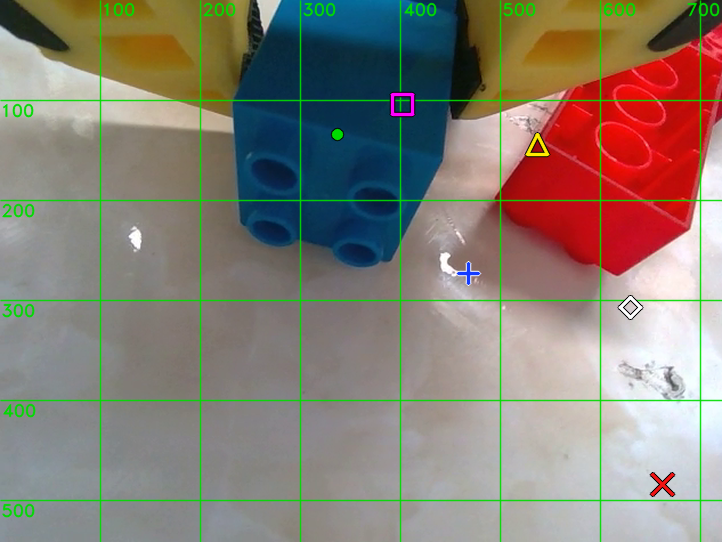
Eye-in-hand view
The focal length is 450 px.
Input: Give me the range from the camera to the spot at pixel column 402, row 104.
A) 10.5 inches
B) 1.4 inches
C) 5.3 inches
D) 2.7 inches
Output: D) 2.7 inches
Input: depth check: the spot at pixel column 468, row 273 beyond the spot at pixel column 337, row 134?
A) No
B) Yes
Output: B) Yes
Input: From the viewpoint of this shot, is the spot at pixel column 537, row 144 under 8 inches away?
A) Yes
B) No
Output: A) Yes
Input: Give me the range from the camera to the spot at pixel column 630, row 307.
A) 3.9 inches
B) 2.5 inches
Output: A) 3.9 inches
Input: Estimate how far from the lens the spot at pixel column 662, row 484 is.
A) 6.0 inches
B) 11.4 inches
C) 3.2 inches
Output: C) 3.2 inches
